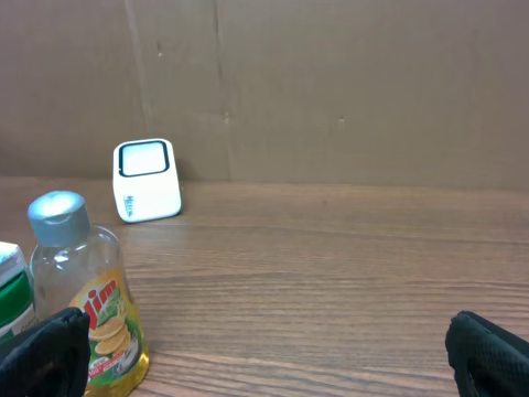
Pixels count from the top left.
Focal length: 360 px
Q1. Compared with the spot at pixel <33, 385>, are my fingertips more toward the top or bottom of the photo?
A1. The fingertips are closer to the top edge than the spot at pixel <33, 385>.

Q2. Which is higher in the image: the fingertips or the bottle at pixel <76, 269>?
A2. In the image, the bottle at pixel <76, 269> appears higher than the fingertips.

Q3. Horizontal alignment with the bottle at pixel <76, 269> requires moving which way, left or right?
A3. Looks like left.

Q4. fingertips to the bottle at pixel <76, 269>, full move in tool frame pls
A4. Shift 0.129 m left, 0.065 m down and 0.114 m forward.

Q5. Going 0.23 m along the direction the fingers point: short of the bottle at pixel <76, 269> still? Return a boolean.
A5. false

